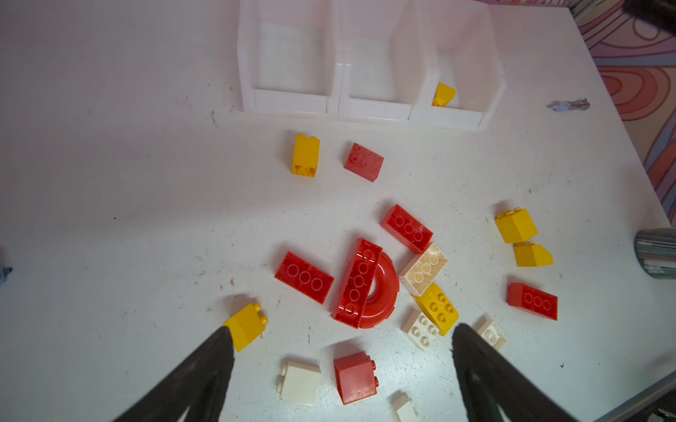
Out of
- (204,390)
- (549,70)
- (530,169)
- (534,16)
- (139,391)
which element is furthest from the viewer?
(534,16)

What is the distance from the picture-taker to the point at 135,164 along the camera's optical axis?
283 millimetres

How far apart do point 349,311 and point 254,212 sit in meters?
0.16

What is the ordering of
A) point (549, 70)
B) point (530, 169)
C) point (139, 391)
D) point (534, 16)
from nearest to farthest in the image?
point (139, 391)
point (530, 169)
point (549, 70)
point (534, 16)

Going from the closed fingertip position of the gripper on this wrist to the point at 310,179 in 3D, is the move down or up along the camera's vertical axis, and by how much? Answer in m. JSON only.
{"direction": "up", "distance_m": 0.087}

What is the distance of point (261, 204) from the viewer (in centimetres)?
30.5

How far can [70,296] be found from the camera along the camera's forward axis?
0.24m

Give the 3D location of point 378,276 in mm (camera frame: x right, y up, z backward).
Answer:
(52, -86, -313)

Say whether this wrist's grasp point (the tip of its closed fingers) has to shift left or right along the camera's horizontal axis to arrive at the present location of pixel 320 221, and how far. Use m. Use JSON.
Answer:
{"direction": "left", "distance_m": 0.025}

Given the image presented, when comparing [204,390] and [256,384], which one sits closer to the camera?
[204,390]

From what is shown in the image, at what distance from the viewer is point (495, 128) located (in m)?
0.42

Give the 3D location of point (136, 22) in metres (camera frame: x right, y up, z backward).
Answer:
(-0.278, 0.238, -0.324)

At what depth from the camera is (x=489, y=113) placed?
1.184 ft

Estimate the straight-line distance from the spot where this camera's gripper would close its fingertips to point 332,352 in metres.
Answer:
0.22

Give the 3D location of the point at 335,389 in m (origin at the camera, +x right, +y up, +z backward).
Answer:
(-0.004, -0.200, -0.277)

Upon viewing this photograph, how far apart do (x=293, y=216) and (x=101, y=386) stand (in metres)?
0.25

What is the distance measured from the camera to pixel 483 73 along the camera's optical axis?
37.0cm

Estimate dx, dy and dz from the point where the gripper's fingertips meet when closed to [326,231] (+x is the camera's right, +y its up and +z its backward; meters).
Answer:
(-0.017, 0.020, -0.221)

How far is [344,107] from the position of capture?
1.036ft

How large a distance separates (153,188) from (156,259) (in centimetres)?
7.9

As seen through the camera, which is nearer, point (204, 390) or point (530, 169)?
point (204, 390)

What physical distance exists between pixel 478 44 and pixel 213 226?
468mm

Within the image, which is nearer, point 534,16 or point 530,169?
point 530,169

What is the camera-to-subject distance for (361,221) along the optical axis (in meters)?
0.33

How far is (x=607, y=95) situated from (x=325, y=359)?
756 millimetres

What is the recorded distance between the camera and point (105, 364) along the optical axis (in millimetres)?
237
